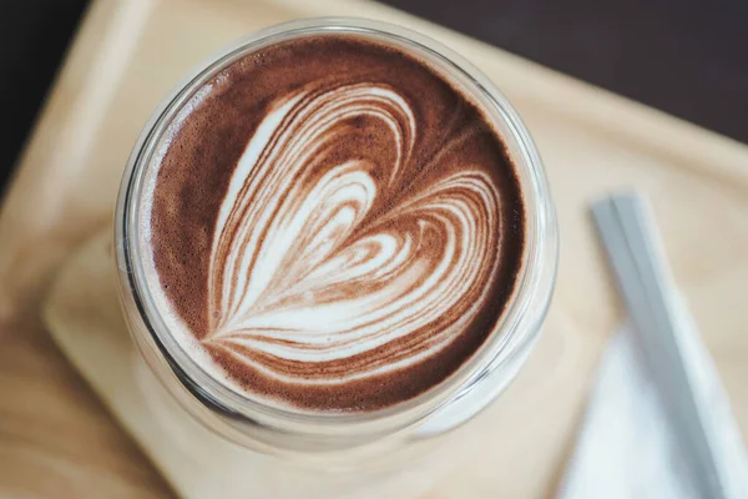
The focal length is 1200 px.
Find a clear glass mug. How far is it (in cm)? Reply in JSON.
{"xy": [343, 427], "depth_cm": 22.2}
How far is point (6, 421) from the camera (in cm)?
25.6
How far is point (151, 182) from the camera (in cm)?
23.6
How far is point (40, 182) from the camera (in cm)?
26.9
